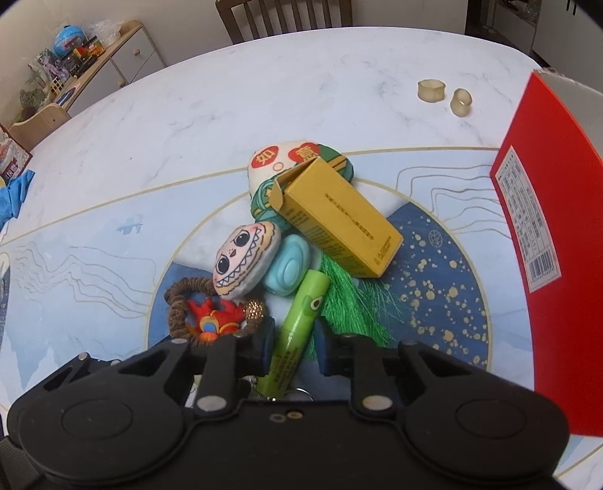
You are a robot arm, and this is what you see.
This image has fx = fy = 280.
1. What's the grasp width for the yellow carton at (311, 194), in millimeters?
40
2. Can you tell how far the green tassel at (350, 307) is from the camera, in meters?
0.168
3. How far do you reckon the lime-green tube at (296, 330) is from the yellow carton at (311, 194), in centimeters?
7.4
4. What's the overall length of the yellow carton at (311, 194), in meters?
0.078
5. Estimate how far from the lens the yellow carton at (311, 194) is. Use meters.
0.146
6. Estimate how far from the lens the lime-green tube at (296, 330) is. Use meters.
0.152
